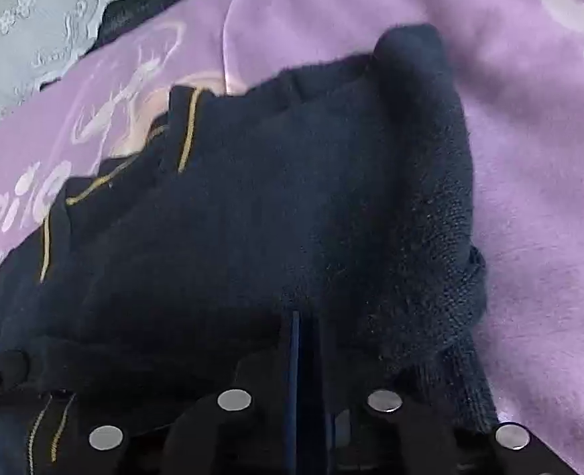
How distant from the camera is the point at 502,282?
0.10 meters

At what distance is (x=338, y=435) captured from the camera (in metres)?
0.07

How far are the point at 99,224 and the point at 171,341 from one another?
117 mm

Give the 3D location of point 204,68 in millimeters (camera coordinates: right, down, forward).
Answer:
(-58, -110, 251)

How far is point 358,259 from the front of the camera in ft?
0.41

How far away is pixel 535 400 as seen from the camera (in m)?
0.08

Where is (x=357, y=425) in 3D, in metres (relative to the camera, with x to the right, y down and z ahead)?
(0.013, 0.038, 0.076)

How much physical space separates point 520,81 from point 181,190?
0.15 m

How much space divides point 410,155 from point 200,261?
0.293 feet

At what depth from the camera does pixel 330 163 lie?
15.1 centimetres

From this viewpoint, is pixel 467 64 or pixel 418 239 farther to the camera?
pixel 467 64

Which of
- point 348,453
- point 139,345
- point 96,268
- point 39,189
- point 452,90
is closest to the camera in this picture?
point 348,453

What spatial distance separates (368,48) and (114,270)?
0.16 m

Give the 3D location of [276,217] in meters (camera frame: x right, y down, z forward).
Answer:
(-0.006, -0.007, 0.152)

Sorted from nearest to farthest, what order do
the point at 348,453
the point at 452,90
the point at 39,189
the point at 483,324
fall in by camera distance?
the point at 348,453 < the point at 483,324 < the point at 452,90 < the point at 39,189

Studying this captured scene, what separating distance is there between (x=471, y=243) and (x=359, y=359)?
1.75 inches

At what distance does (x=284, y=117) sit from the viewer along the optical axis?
0.17m

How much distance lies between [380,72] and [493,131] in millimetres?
53

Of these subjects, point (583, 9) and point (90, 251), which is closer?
point (583, 9)

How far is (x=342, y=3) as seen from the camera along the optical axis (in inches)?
7.79

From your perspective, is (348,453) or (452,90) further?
(452,90)

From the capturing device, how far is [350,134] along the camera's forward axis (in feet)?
0.50

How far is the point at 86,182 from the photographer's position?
0.28 metres
